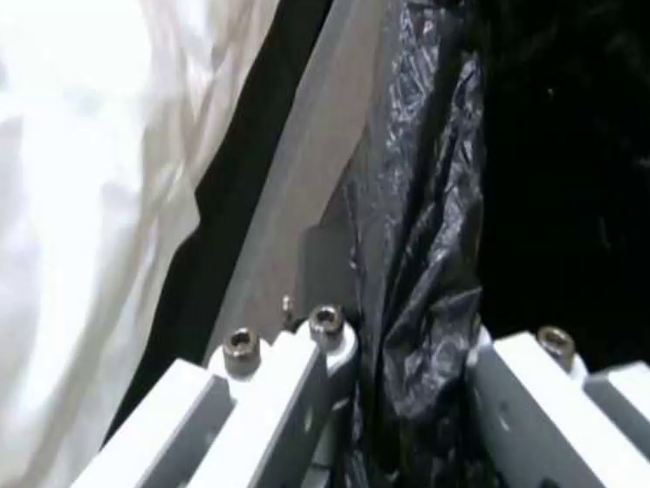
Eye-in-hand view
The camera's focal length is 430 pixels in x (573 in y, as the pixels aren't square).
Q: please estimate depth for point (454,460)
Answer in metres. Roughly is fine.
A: around 0.10m
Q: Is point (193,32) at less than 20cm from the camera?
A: no
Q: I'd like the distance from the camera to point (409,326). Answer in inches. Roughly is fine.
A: around 4in
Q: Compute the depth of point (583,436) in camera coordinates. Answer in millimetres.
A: around 68mm
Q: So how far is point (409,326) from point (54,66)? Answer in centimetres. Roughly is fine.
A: around 25cm
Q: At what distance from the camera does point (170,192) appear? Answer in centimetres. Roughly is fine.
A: around 32cm
